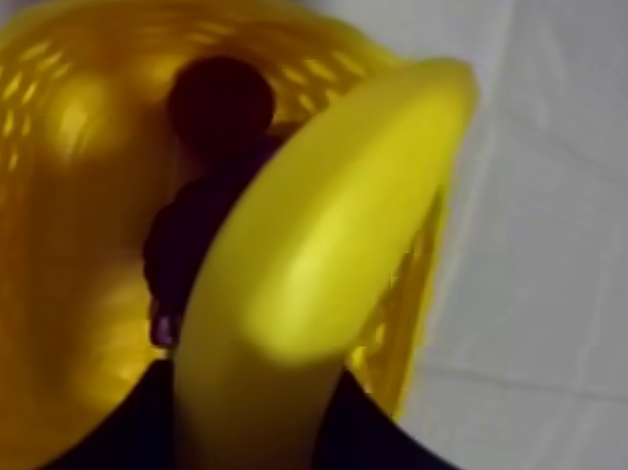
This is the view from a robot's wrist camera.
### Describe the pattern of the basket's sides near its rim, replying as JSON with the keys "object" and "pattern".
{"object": "basket", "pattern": "rows of small slots or openings"}

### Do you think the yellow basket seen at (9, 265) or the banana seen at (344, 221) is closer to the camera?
banana

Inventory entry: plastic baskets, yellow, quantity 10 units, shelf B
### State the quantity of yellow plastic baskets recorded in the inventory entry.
10 units

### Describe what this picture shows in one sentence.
A yellow banana is held close to the camera above a yellow basket containing a dark red round object and a dark purple bumpy one, on a pale surface.

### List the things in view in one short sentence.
There is a banana, a basket, a dark red round object, a dark purple bumpy object, dark gripper parts and a pale surface.

